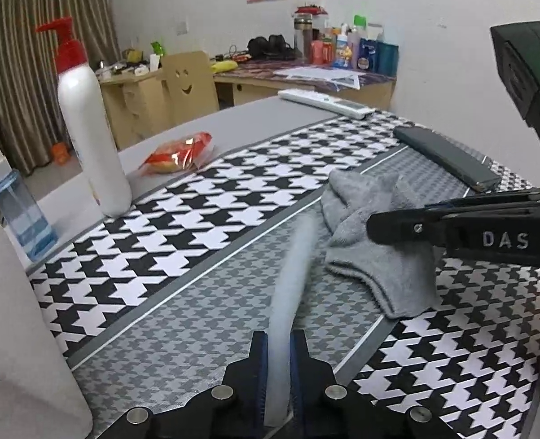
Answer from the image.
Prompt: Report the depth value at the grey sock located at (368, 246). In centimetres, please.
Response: It's roughly 16.5cm from the lens.

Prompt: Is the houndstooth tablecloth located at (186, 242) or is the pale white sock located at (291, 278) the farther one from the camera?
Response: The farther one is the houndstooth tablecloth.

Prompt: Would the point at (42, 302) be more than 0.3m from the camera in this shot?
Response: no

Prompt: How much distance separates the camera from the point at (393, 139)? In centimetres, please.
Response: 36.4cm.

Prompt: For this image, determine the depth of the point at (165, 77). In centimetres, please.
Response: 107.7cm, roughly.

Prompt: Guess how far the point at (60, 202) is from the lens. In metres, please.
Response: I'd say 0.276m.

